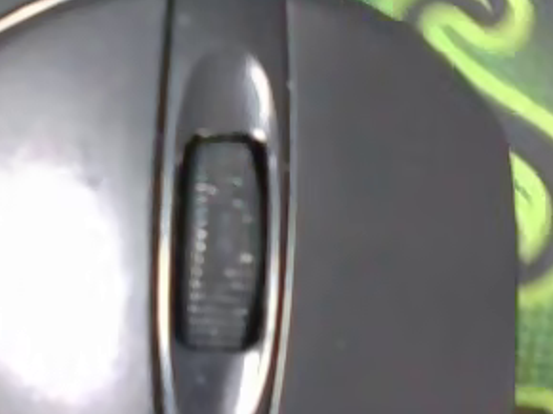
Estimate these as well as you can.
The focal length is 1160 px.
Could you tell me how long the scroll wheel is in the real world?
1.8 cm.
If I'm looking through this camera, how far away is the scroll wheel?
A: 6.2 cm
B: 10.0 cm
B
